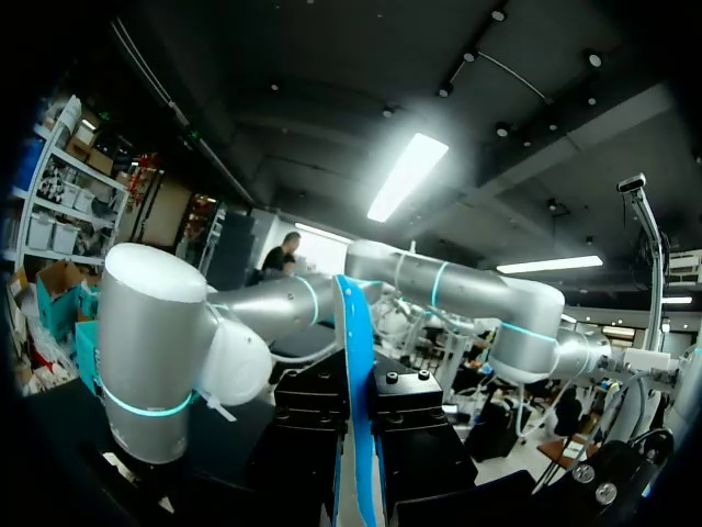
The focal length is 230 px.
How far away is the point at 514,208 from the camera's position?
2419mm

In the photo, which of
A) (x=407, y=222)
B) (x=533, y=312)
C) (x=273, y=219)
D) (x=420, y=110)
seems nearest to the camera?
(x=533, y=312)

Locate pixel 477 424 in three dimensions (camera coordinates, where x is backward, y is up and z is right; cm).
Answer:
(-150.8, -136.2, 105.9)

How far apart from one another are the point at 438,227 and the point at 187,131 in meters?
4.35

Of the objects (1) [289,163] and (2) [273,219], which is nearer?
(1) [289,163]

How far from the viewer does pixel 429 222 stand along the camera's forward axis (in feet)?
11.48

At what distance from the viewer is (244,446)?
1.314 feet

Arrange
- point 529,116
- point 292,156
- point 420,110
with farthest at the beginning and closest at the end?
point 292,156 → point 420,110 → point 529,116

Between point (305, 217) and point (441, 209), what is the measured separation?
2680 millimetres

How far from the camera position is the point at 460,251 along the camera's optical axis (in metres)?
4.50

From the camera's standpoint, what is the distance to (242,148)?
9.827ft

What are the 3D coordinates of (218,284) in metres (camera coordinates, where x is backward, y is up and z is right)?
(-1.638, -0.122, -1.123)

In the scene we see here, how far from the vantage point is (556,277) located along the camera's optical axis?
141.41 inches

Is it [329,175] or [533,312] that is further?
[329,175]

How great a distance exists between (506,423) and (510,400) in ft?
0.76

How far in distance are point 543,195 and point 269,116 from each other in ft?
11.76

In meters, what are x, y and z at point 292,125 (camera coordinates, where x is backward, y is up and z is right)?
(-2.474, 1.844, -0.835)

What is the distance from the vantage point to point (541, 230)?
2.48m

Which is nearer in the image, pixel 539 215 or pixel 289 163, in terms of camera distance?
pixel 539 215

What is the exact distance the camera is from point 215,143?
8.383 feet

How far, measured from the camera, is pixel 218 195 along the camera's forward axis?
3.96m

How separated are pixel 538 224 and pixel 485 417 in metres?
2.54

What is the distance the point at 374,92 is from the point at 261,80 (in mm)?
1271
